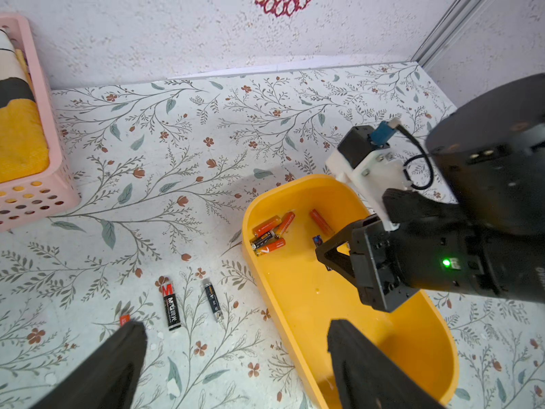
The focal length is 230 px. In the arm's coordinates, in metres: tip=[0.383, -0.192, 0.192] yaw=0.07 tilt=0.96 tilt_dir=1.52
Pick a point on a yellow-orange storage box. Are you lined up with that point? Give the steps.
Yellow-orange storage box: pixel (317, 304)
Spot straight below the gripper: (214, 331)
Gap right in the picture ≈ 0.126 m
Gap up in the picture ≈ 0.027 m
Picture right, in the arm's axes = (cos(yaw), sin(yaw)) = (cos(0.07), sin(0.07)) = (0.998, 0.070)
Picture up, in the arm's axes = (-sin(yaw), cos(yaw)) = (-0.070, 0.998)
Move = gap right * picture right + gap up * picture up = 0.126 * (0.998, 0.070) + 0.027 * (-0.070, 0.998) = (0.124, 0.036) m
Goal = tip + move = (0.383, -0.192) + (0.124, 0.036) = (0.507, -0.156) m
Distance to move = sqrt(0.124^2 + 0.036^2) = 0.129 m
Lined up (within 0.02 m)? 0.129 >= 0.02, so no
